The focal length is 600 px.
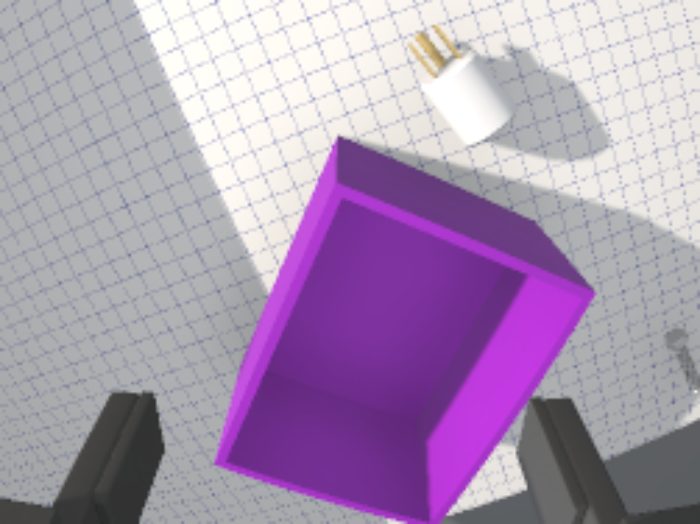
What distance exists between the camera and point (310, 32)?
247mm

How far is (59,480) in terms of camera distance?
349 millimetres

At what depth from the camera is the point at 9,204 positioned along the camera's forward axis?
0.903 feet

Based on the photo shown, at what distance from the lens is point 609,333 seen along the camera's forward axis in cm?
30.8

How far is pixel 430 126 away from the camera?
0.264 metres

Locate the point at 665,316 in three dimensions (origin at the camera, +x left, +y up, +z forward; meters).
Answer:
(-0.176, -0.032, 0.305)

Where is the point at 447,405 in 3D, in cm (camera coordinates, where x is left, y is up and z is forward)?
(-4.8, -7.1, 29.0)

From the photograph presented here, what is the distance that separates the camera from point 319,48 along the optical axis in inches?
9.83

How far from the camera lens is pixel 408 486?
0.271 m

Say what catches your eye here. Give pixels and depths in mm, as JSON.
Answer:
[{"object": "bolt", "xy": [681, 355], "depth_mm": 304}, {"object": "charger", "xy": [464, 90], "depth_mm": 225}, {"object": "bin", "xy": [397, 341], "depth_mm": 303}]

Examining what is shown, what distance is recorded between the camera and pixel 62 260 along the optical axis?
11.33 inches
